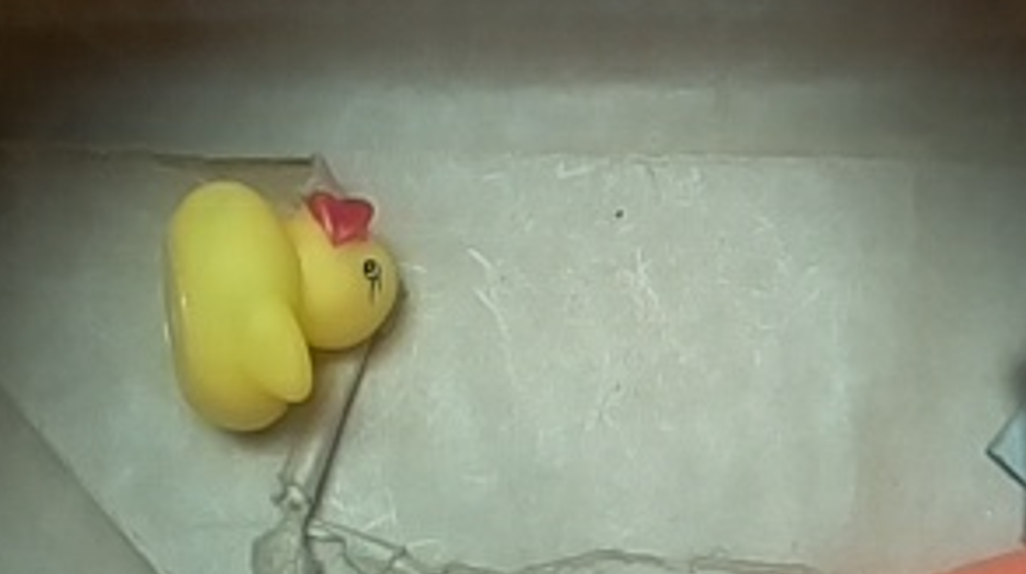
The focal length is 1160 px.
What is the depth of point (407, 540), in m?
0.160
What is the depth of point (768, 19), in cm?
17.2
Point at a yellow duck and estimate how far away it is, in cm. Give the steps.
Location: (274, 288)
Edge pixels: (169, 306), (393, 306)
Size in the image = 393 − 169 = 224 px
Physical size ≈ 2.9 cm
Distance = focal length × physical size / size in the image = 1160 × 2.9 / 224 = 15.0 cm
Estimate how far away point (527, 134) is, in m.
0.174
